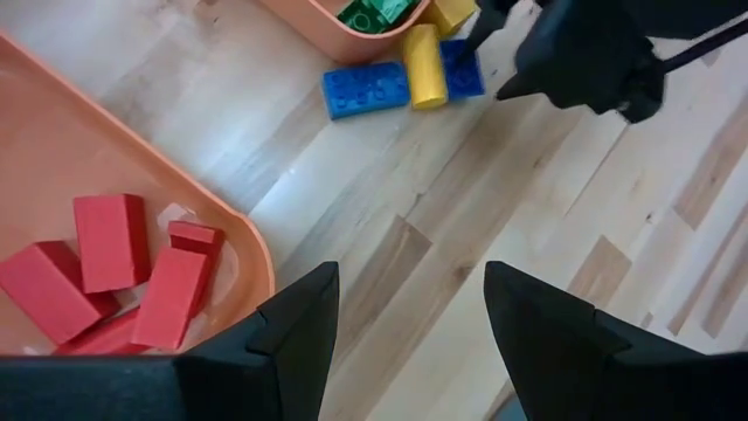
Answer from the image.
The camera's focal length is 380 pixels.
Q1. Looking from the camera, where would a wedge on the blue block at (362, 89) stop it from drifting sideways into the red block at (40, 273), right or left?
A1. Left

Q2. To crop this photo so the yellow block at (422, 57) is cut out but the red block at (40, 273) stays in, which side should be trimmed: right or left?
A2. Right

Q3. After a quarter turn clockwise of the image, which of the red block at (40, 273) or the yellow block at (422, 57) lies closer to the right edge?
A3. The yellow block

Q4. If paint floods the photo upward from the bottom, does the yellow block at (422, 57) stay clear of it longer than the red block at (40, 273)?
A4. Yes

